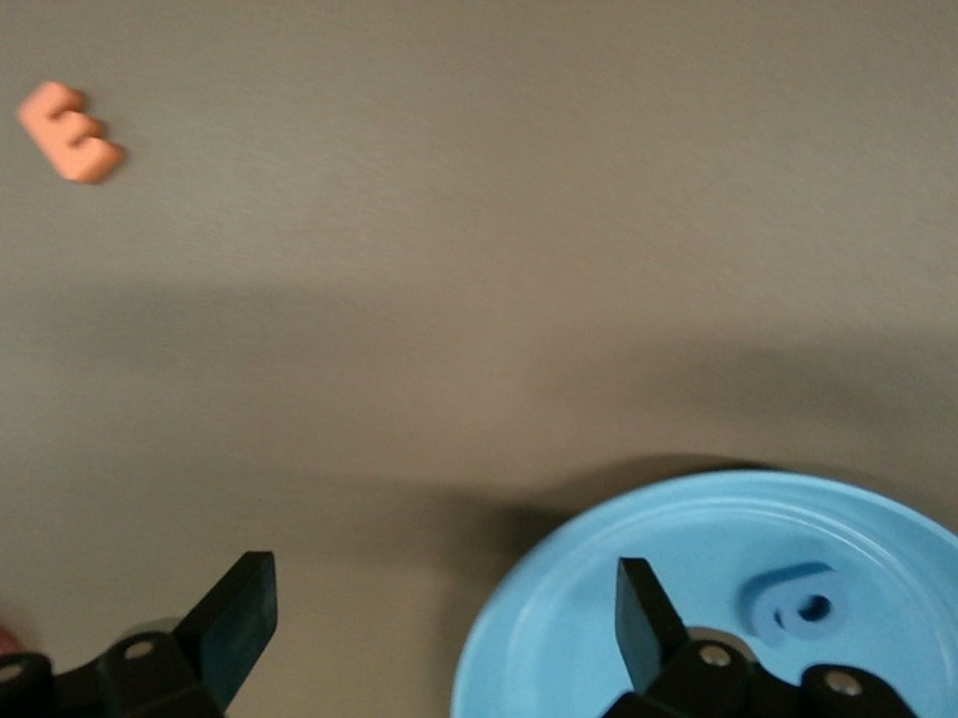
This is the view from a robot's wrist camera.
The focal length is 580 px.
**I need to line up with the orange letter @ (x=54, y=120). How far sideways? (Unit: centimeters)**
14.6 centimeters to the left

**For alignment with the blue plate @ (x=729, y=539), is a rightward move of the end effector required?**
yes

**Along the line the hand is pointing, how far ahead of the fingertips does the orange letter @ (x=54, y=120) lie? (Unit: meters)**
approx. 0.058 meters

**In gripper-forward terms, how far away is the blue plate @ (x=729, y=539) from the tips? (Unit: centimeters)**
approx. 3.9 centimeters

